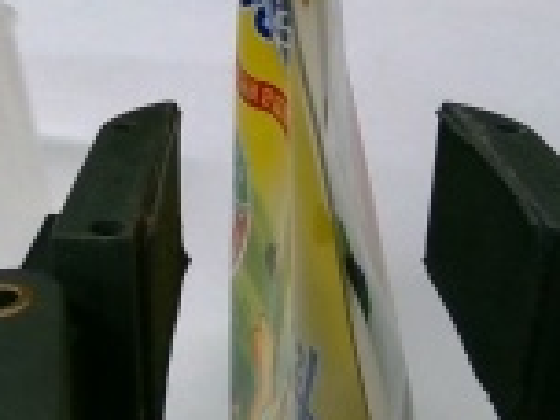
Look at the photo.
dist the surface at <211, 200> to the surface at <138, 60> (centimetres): 13
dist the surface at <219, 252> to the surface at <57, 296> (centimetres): 23
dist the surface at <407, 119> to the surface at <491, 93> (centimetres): 4
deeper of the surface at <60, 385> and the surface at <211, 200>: surface at <211, 200>
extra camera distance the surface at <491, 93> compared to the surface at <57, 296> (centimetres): 29
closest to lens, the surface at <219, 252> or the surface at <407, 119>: surface at <219, 252>
